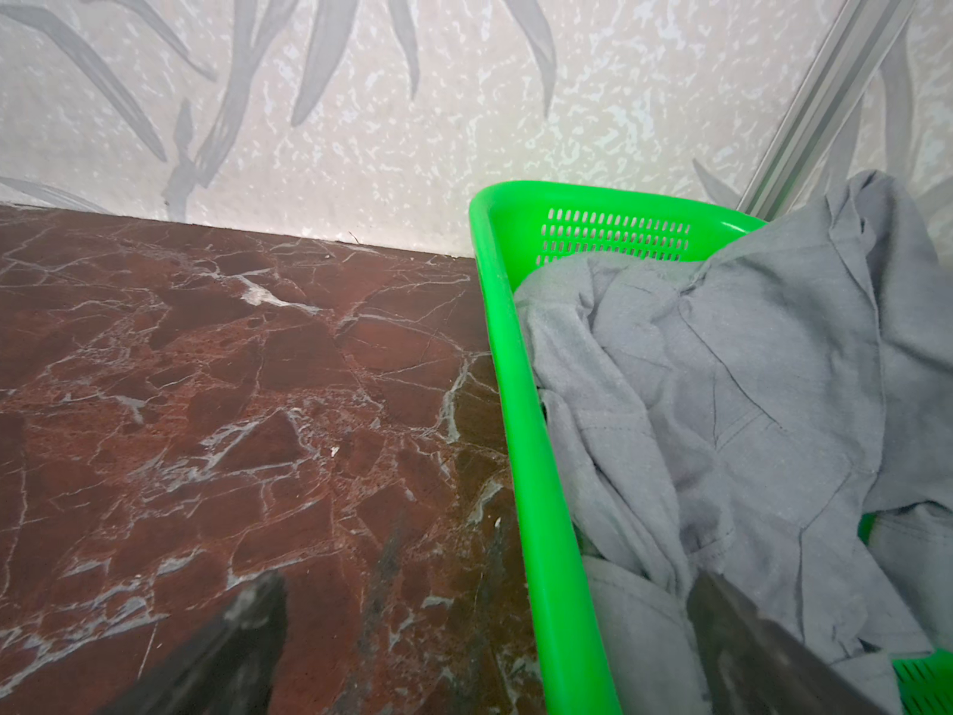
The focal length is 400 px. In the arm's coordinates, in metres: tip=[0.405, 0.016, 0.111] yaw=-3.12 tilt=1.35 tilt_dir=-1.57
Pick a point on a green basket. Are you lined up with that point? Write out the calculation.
Green basket: pixel (538, 463)
Where the gripper would land if it went straight down: (451, 711)
Gap right in the picture ≈ 0.019 m
Gap up in the picture ≈ 0.039 m
Picture right, in the arm's axes = (cos(yaw), sin(yaw)) = (cos(-3.12), sin(-3.12)) = (-1.000, -0.022)
Picture up, in the arm's axes = (-sin(yaw), cos(yaw)) = (0.022, -1.000)
Move = gap right × picture right + gap up × picture up = 0.019 × (-1.000, -0.022) + 0.039 × (0.022, -1.000) = (-0.018, -0.039) m
Target = tip + move = (0.405, 0.016) + (-0.018, -0.039) = (0.387, -0.023) m
Length of the move = √((-0.018)² + (-0.039)²) = 0.043 m
Lined up (within 0.02 m)? 0.043 ≥ 0.02, so no
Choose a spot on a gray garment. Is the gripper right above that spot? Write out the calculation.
Gray garment: pixel (761, 403)
Where the gripper would land if it went straight down: (451, 711)
Gap right in the picture ≈ 0.192 m
Gap up in the picture ≈ 0.145 m
Picture right, in the arm's axes = (cos(yaw), sin(yaw)) = (cos(-3.12), sin(-3.12)) = (-1.000, -0.022)
Picture up, in the arm's axes = (-sin(yaw), cos(yaw)) = (0.022, -1.000)
Move = gap right × picture right + gap up × picture up = 0.192 × (-1.000, -0.022) + 0.145 × (0.022, -1.000) = (-0.189, -0.149) m
Target = tip + move = (0.405, 0.016) + (-0.189, -0.149) = (0.216, -0.133) m
Length of the move = √((-0.189)² + (-0.149)²) = 0.241 m
Lined up (within 0.02 m)? 0.241 ≥ 0.02, so no
